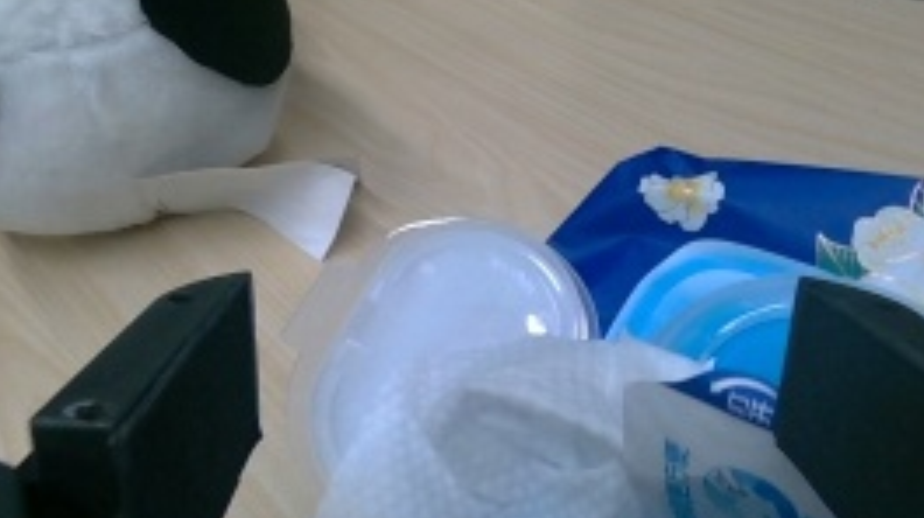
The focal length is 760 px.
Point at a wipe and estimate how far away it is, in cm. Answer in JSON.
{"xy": [477, 502], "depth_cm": 15.2}
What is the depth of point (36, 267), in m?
0.286
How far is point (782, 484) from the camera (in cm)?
10.6
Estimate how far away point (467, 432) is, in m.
0.151
